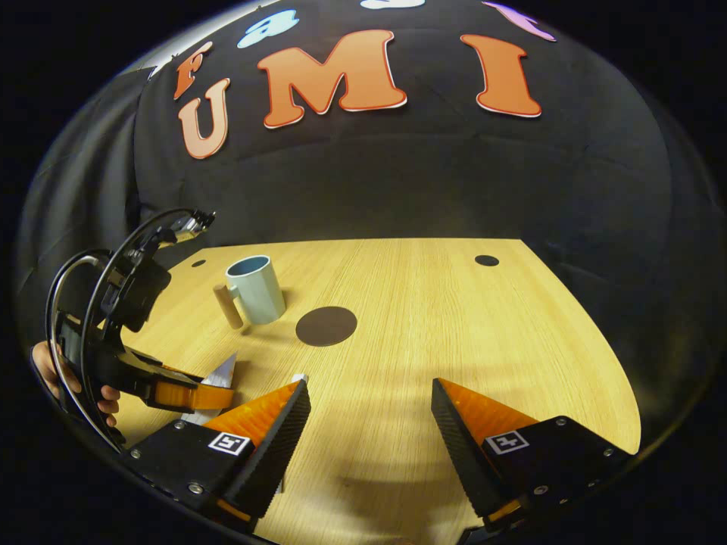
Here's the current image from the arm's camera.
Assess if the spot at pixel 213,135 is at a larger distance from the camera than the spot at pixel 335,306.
yep
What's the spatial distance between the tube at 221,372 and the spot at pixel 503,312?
0.388 m
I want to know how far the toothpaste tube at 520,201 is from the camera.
not found
